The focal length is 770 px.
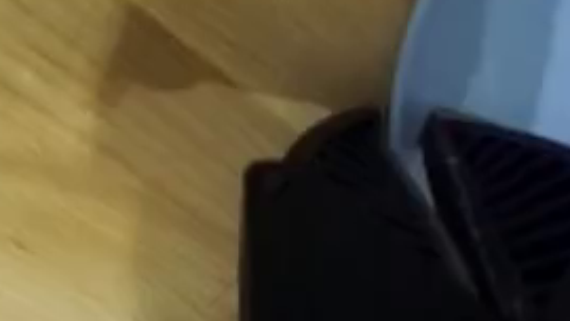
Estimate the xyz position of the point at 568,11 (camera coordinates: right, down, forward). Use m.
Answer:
(0.073, -0.039, 0.201)

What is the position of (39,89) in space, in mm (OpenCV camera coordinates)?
(-63, -18, 192)

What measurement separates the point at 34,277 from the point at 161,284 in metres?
0.038

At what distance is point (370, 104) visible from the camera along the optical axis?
21.3cm

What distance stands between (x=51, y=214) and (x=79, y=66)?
0.156 feet

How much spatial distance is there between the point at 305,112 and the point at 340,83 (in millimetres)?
13

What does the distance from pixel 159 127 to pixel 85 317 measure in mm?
72

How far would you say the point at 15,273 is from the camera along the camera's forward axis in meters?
0.225

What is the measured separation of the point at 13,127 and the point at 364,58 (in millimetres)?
94

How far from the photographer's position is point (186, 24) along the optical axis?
190mm

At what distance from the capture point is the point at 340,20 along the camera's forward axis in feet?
0.649

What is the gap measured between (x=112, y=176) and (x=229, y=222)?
3.8 centimetres

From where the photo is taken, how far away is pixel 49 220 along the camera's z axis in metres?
0.216

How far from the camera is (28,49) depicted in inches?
7.30

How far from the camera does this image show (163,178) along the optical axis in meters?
0.215

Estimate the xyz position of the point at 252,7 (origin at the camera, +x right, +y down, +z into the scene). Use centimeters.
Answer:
(-0.8, -3.8, 19.1)

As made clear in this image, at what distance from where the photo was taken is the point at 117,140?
205 millimetres

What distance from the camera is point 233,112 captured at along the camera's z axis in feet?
0.681
